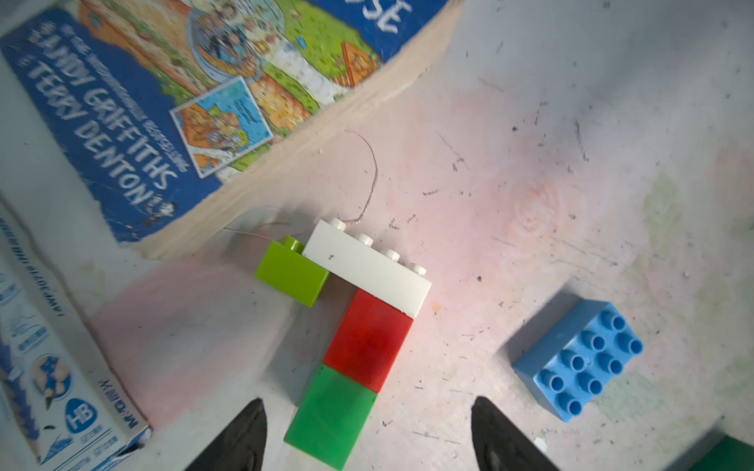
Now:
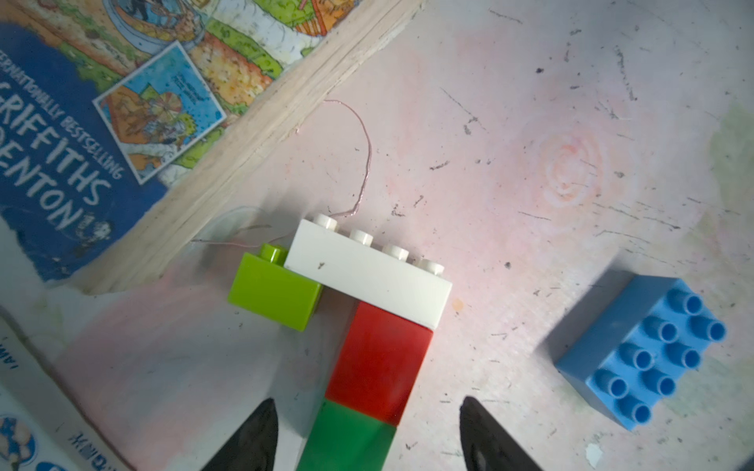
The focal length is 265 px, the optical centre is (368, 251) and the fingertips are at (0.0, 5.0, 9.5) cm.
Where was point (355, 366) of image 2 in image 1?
[349, 340]
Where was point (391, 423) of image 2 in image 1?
[372, 391]
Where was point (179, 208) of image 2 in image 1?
[225, 200]
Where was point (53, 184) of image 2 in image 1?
[132, 170]
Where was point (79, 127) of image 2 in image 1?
[157, 130]
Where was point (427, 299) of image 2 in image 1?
[411, 293]
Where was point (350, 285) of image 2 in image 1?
[352, 275]
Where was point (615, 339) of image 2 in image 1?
[559, 346]
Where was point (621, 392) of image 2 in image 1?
[559, 388]
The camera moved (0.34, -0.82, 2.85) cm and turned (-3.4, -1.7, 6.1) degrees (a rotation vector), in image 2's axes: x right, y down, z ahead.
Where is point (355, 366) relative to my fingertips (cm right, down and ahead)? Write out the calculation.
Match in image 1: (349, 340)
Lens distortion: small
Without the rotation = (349, 340) rotated by (3.4, 1.7, -6.1) degrees = (366, 324)
Shift in y = 324 - 366 = -42 px
Pixels from centre = 324 - 251 = 73 px
Depth = (focal length · move down - pixels from centre · move ahead) / shift = (265 · (-0.82) - 73 · 2.85) / (-42) = (-217.3 - 208.05) / (-42) = -425.35 / (-42) = 10.1 cm
Right of the camera ≈ -0.5 cm
Down from the camera ≈ 4.1 cm
From the fingertips = (right, down, depth) - fingertips = (-0.5, 4.1, 10.1) - (0.0, 5.0, 9.5) = (-0.5, -0.9, 0.6) cm
Is that point where the fingertips would close? maybe
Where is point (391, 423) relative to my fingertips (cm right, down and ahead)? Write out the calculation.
Match in image 1: (372, 391)
Lens distortion: small
Without the rotation = (372, 391) rotated by (3.4, 1.7, -6.1) degrees = (393, 370)
Shift in y = 370 - 423 = -53 px
Pixels from centre = 370 - 251 = 119 px
Depth = (focal length · move down - pixels from centre · move ahead) / shift = (265 · (-0.82) - 119 · 2.85) / (-53) = (-217.3 - 339.15) / (-53) = -556.45 / (-53) = 10.5 cm
Right of the camera ≈ 0.9 cm
Down from the camera ≈ 6.4 cm
From the fingertips = (right, down, depth) - fingertips = (0.9, 6.4, 10.5) - (0.0, 5.0, 9.5) = (0.9, 1.4, 1.0) cm
Is that point where the fingertips would close? maybe
